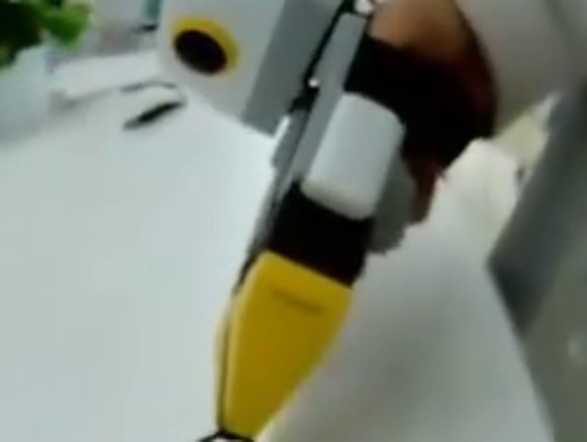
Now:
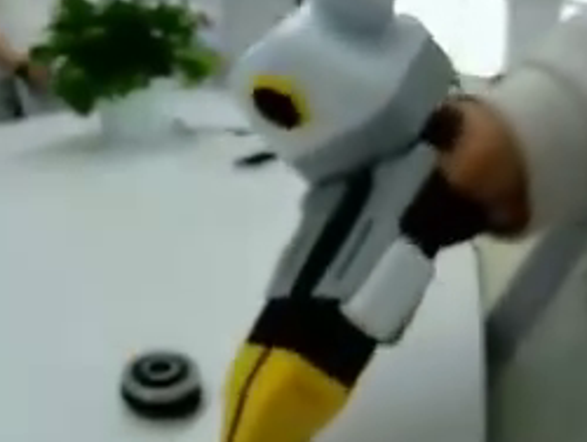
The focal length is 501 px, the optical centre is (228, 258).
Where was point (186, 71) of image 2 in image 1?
[57, 36]
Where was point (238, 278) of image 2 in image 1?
[151, 281]
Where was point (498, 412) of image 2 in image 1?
[549, 400]
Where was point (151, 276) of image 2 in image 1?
[35, 304]
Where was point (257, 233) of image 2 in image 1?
[166, 209]
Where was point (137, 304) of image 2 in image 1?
[20, 355]
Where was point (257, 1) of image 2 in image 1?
out of view
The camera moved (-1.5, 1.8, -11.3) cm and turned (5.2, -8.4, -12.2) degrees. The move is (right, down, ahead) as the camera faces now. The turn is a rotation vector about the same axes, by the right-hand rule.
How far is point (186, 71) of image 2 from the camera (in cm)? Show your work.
In image 1: (57, 36)
Lens distortion: too large to triangulate
Depth by eye ≈ 87.5 cm
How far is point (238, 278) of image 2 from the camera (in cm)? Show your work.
In image 1: (151, 281)
Lens distortion: small
Without the rotation = (151, 281) rotated by (-5.2, 8.4, 12.2) degrees = (216, 317)
Parallax in y = 317 - 278 = 39 px
Pixels from centre = 317 - 258 = 59 px
Depth = (focal length · move down - pixels from centre · move ahead) / parallax = (501 · 1.8 - 59 · (-11.3)) / 39 = (901.8 - (-666.7)) / 39 = 1568.5 / 39 = 40.2 cm
